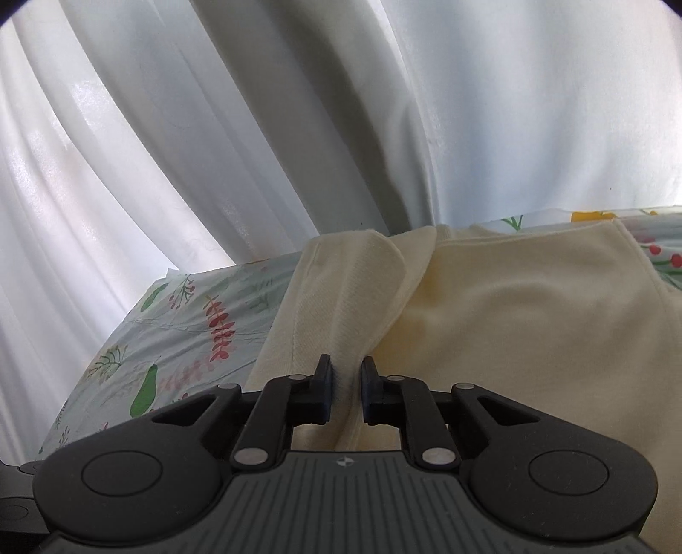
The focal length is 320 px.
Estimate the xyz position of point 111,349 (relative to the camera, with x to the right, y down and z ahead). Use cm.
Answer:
(-46.3, 12.1, 49.5)

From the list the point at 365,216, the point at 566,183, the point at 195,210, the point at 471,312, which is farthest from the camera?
the point at 195,210

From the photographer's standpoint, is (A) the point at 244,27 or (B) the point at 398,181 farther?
(B) the point at 398,181

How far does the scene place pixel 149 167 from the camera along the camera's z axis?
16.63 inches

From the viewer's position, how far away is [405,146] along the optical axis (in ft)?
0.970

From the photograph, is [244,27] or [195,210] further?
[195,210]

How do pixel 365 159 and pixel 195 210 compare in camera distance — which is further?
pixel 195 210

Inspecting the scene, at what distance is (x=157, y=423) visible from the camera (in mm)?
60

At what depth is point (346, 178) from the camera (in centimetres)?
33.7

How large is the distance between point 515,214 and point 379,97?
0.193 m

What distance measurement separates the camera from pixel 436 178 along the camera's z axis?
30.9 cm

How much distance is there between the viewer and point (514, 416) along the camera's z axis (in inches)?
2.74

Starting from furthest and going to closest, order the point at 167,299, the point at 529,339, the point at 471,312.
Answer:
the point at 167,299
the point at 471,312
the point at 529,339

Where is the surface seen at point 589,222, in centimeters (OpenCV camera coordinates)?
(23.9, -6.5, 24.1)

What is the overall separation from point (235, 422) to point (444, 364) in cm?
14.7

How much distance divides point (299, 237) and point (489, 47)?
1.098 ft

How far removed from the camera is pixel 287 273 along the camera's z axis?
374 mm

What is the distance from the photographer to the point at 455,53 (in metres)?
0.208

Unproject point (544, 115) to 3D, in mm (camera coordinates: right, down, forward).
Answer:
(185, -162, 222)

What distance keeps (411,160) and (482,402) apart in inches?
10.99

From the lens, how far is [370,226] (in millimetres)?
378

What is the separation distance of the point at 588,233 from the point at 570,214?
104 millimetres

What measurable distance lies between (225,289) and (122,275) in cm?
39.9
